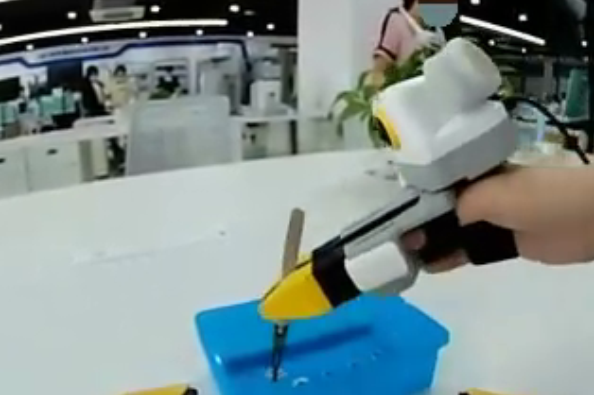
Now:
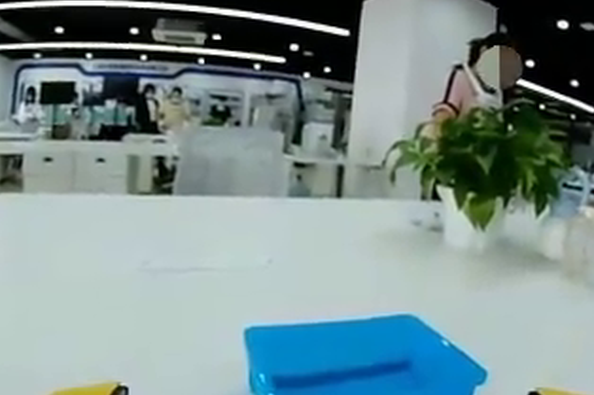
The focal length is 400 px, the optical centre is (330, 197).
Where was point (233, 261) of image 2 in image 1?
[187, 239]
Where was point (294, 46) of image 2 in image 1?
[234, 7]
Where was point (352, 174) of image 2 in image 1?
[305, 128]
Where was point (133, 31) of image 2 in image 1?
[71, 15]
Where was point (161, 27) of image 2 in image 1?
[98, 7]
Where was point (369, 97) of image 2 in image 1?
[314, 48]
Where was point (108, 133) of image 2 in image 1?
[59, 122]
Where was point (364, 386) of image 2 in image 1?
[325, 356]
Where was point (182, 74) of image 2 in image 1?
[125, 51]
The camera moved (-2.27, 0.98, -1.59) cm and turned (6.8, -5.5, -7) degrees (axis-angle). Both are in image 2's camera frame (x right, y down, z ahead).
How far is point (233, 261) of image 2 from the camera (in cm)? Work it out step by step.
Same point in image 1: (187, 239)
Lens distortion: too large to triangulate
Depth ≈ 63.9 cm
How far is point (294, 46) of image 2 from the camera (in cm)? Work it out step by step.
Same point in image 1: (234, 7)
Lens distortion: too large to triangulate
Depth ≈ 507.7 cm
